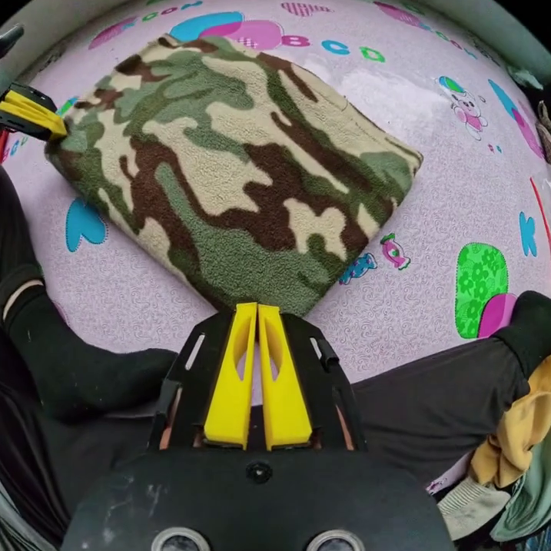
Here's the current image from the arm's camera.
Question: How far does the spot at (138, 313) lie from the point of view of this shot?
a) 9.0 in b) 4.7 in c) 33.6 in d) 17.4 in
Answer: a

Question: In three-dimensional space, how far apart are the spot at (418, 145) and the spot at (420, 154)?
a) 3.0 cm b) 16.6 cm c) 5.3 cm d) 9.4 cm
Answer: c

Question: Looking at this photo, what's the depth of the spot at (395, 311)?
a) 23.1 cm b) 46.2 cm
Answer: a

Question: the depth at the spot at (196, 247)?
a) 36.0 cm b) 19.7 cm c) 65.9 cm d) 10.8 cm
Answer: b

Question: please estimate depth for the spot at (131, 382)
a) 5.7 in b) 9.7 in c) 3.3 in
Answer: a

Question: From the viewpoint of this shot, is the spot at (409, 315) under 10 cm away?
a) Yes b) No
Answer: b

